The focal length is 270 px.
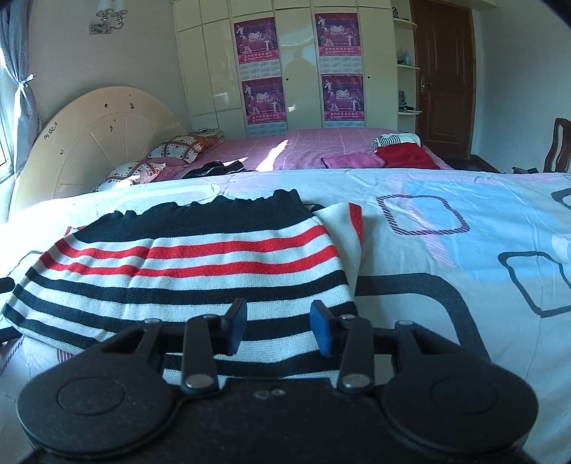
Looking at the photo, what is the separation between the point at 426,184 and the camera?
39.3 cm

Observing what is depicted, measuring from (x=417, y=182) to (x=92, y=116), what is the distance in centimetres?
168.4

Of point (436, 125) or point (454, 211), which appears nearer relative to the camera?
point (454, 211)

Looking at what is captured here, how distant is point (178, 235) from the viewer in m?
0.31

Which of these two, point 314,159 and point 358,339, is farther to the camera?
point 314,159

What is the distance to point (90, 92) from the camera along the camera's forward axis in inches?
43.28

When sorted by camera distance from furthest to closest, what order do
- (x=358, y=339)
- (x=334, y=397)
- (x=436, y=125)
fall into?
(x=436, y=125)
(x=358, y=339)
(x=334, y=397)

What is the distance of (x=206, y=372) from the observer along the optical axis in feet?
0.20

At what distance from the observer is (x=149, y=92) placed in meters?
1.74

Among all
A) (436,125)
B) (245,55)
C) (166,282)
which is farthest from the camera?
(436,125)

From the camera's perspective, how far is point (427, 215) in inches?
12.55

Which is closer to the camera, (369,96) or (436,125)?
(369,96)

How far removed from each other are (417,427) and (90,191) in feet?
5.18

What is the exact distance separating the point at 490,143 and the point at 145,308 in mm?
3522

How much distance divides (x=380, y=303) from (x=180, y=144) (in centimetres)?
182.8

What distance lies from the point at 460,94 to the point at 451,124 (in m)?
0.42

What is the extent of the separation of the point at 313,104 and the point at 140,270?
96.75 inches

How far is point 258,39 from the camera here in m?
1.91

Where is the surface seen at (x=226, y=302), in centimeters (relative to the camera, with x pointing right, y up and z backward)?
(-4.6, -4.9, -22.0)

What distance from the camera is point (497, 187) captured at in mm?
369

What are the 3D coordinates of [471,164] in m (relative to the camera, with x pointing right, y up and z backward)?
(2.328, 0.986, -2.560)

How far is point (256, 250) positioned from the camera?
10.59 inches

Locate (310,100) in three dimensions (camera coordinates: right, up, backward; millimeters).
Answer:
(277, 1351, -2241)
